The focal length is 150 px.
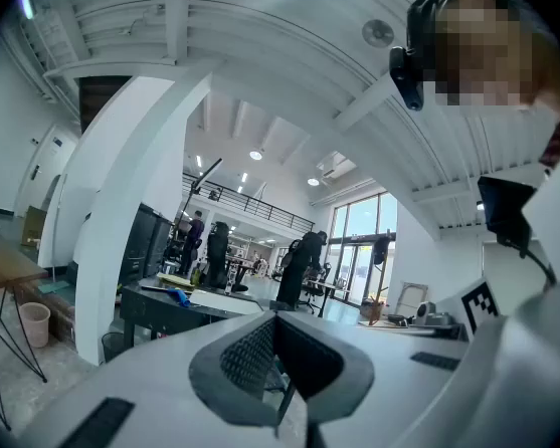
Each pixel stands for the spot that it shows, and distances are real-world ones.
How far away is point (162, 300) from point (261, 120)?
22.025 feet

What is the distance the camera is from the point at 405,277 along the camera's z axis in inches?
132.12

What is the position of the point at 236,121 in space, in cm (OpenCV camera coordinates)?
(-173.2, -427.8, 553.3)

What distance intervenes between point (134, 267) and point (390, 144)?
3398mm

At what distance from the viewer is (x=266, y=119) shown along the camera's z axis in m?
5.392

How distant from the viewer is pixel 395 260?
3803mm

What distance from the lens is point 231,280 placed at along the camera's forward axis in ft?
3.310

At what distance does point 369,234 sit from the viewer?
17.179ft

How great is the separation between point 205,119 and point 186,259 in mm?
5902

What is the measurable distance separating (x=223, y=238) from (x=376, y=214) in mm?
5596

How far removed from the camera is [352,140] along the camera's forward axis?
5.525 feet

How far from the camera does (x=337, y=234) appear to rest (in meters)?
6.661

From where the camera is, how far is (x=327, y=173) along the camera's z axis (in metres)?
5.657

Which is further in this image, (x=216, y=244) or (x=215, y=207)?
(x=215, y=207)

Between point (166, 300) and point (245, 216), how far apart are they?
6079 millimetres

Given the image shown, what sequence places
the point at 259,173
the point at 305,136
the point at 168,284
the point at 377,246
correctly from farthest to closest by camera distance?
the point at 259,173 → the point at 305,136 → the point at 377,246 → the point at 168,284

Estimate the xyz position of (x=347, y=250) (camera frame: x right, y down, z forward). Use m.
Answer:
(2.774, 1.069, 5.906)

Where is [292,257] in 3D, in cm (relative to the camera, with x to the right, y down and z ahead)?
(20.5, 56.6, 250.3)

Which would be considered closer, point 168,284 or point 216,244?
point 168,284

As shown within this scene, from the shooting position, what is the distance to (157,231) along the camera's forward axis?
1.837 meters

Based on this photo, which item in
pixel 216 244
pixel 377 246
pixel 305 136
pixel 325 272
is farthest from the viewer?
pixel 305 136

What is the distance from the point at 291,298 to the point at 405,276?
3.456 m

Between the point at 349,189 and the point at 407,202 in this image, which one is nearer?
the point at 407,202
